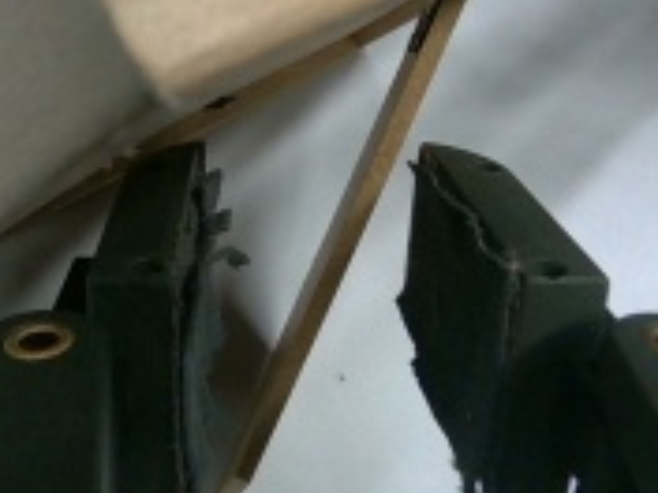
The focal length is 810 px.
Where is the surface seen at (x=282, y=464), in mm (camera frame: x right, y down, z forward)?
(-8, 37, 142)

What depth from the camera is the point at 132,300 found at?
68mm

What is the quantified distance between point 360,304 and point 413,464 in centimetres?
3.1

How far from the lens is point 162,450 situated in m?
0.071

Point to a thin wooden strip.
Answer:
(342, 244)

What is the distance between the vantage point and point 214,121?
170mm

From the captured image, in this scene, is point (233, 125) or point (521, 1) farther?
point (521, 1)

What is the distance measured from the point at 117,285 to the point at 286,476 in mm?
82

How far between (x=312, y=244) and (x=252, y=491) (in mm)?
50

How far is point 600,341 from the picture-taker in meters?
0.068

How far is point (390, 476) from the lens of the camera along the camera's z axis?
5.84 inches

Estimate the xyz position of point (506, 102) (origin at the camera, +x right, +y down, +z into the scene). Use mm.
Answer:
(43, -36, 204)

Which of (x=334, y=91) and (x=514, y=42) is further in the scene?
(x=514, y=42)

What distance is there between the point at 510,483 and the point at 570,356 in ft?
0.041

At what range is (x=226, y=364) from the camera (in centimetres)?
14.7

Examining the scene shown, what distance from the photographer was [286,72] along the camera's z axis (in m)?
0.183

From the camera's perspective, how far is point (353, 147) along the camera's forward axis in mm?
181

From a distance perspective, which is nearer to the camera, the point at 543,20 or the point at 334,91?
the point at 334,91
